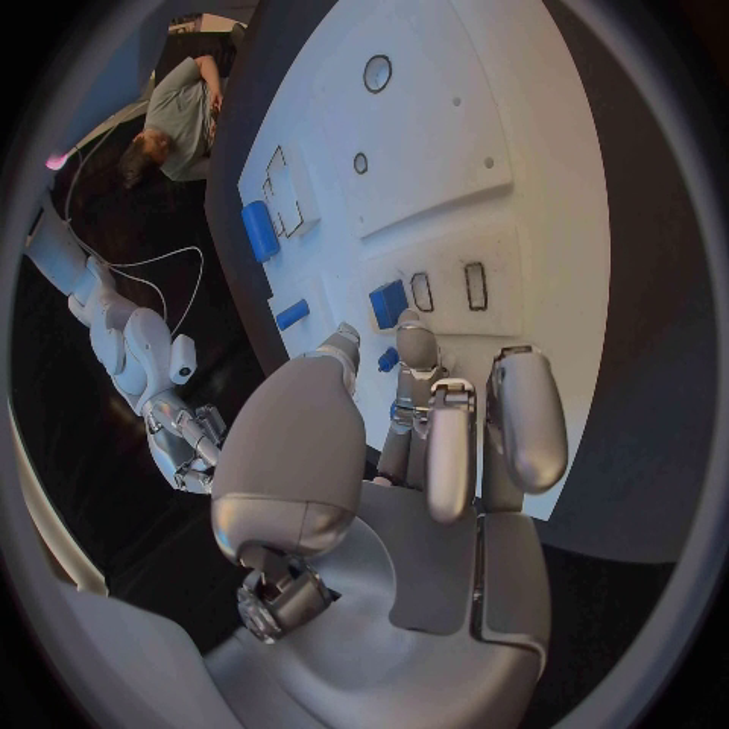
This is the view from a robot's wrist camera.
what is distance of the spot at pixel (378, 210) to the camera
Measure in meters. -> 0.125 meters
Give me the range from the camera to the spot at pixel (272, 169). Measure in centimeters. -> 15.5 centimeters
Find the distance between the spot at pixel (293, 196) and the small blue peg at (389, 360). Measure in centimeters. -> 14.6 centimeters
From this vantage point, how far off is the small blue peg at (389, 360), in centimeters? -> 18.3 centimeters
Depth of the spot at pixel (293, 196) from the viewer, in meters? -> 0.154 meters
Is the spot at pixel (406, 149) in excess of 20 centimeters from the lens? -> no
